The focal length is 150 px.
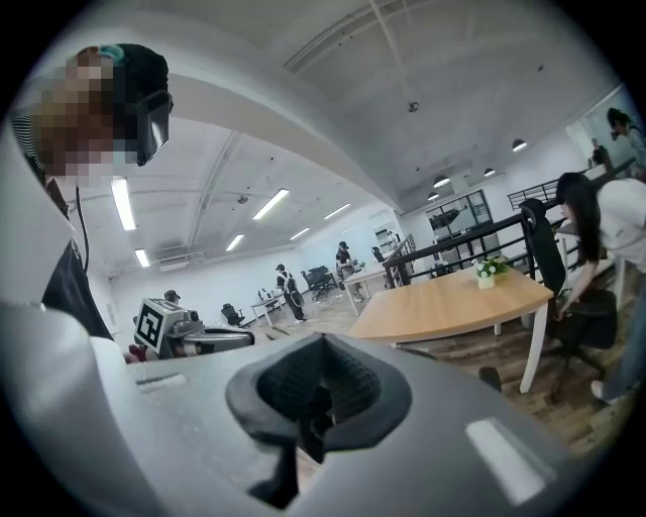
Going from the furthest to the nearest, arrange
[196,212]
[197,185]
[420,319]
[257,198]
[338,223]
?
[338,223], [257,198], [196,212], [197,185], [420,319]

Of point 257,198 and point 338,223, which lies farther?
point 338,223

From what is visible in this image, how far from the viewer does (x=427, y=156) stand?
3.684m

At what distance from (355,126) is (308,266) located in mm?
4593

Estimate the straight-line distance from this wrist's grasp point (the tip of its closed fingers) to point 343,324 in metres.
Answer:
3.032

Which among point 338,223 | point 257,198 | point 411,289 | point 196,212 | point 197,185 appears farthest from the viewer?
point 338,223

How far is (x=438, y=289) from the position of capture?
1014 mm

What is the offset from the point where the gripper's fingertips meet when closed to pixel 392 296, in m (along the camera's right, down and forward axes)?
(0.618, 0.295, 1.181)

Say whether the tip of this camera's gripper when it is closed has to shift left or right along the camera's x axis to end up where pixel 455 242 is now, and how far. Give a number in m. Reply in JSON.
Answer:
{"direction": "right", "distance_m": 1.384}

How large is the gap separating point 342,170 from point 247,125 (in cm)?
115.1

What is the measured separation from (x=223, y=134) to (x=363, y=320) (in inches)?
113.57

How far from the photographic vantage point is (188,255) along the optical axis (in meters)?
3.999

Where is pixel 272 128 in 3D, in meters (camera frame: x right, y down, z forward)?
(-0.332, -0.818, 0.764)

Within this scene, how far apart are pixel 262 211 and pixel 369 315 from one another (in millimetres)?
3037

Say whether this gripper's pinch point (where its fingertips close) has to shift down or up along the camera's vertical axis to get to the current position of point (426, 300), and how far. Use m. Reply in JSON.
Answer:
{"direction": "down", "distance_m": 0.252}

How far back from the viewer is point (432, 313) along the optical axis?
0.777m

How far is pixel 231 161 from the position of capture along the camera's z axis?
2.227 metres

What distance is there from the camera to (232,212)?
3.811m

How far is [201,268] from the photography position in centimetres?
441.3

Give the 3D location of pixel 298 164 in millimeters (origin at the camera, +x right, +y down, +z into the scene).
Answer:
(-596, -2133, 3114)

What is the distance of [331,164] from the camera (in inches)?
55.46

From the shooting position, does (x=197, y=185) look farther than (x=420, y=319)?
Yes

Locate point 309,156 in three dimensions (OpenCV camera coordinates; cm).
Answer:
(-13.0, -87.8, 116.4)

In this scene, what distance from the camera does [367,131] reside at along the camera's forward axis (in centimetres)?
261.5

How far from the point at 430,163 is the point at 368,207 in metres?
2.706

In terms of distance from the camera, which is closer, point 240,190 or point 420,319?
point 420,319

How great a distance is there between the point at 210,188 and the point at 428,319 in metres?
3.627
